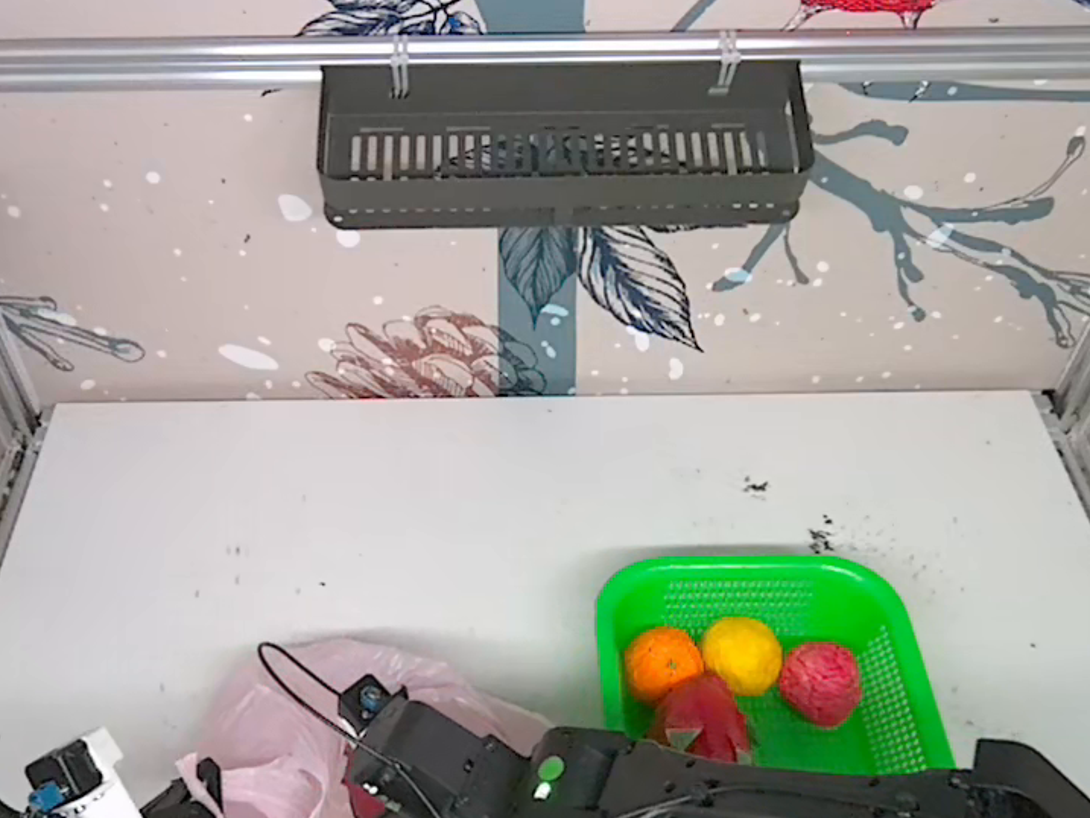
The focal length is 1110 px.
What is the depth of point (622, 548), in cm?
111.6
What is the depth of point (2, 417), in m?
1.262
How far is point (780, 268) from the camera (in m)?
1.180
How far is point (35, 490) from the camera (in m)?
1.190
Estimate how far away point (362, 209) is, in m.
0.944
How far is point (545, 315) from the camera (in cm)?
122.4
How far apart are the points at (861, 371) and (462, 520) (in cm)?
50.3
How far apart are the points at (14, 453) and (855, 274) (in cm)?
96.5
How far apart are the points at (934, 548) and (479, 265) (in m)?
0.551
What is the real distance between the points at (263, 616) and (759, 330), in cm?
62.4
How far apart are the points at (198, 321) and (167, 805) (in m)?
0.650
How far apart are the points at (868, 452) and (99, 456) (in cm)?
86.6
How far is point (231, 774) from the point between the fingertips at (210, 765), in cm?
1.7
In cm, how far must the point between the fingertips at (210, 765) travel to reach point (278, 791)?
5.2
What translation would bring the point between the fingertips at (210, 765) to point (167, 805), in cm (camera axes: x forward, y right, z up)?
-7.7, -0.8, -0.7
